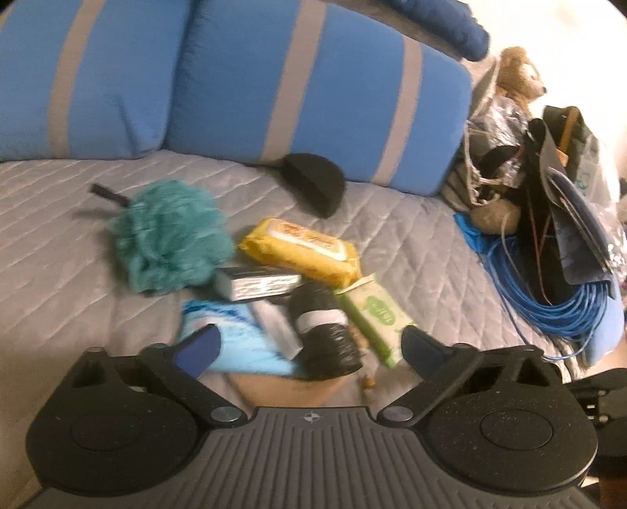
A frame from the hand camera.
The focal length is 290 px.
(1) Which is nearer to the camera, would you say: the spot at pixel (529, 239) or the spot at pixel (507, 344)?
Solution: The spot at pixel (507, 344)
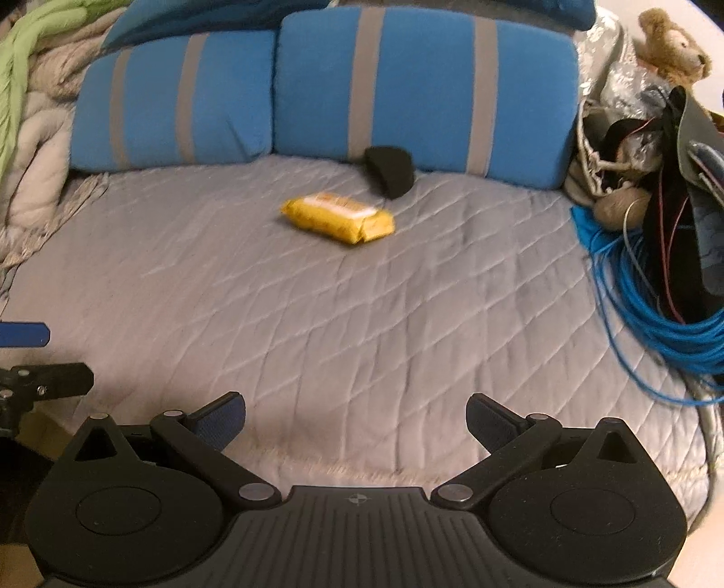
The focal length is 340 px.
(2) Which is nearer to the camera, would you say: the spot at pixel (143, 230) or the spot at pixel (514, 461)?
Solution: The spot at pixel (514, 461)
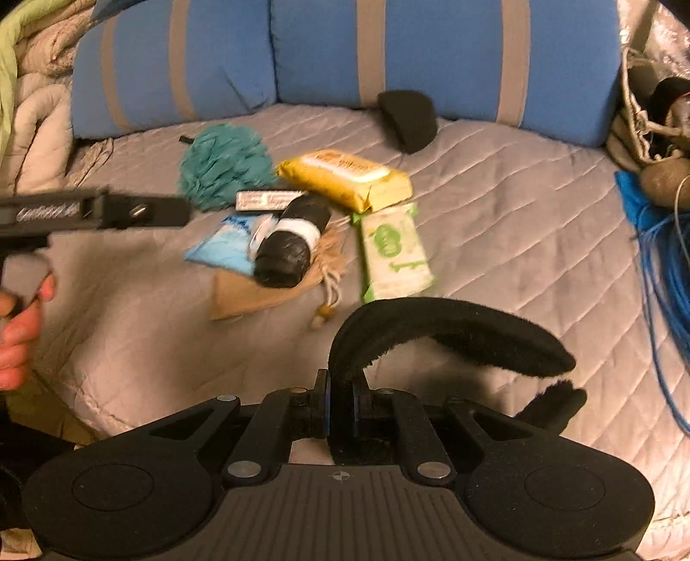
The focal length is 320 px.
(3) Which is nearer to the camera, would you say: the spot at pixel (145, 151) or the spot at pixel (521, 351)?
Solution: The spot at pixel (521, 351)
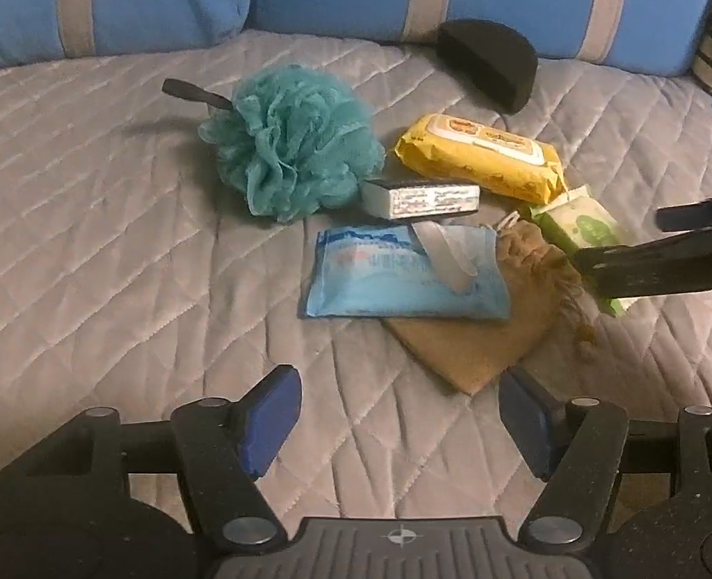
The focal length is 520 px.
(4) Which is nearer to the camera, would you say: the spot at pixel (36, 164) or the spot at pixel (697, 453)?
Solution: The spot at pixel (697, 453)
